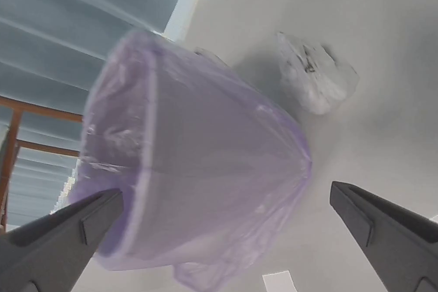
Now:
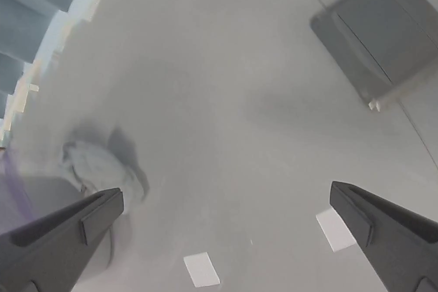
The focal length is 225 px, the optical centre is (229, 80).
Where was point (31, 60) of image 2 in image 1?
[163, 25]
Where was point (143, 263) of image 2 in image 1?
[357, 163]
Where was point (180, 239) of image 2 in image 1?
[408, 109]
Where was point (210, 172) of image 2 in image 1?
[426, 34]
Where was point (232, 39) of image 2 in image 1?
out of view
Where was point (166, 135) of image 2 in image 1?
[369, 23]
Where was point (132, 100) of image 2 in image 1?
[317, 11]
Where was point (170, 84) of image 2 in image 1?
out of view
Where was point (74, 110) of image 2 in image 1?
[231, 50]
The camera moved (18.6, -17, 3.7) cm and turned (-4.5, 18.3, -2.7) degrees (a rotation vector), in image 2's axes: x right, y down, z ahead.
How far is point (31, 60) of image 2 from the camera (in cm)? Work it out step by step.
In image 1: (163, 25)
Lens distortion: too large to triangulate
Depth by eye ≈ 54.3 cm
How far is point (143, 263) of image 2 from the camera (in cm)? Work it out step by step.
In image 1: (357, 163)
Lens distortion: too large to triangulate
Depth by eye ≈ 24.9 cm
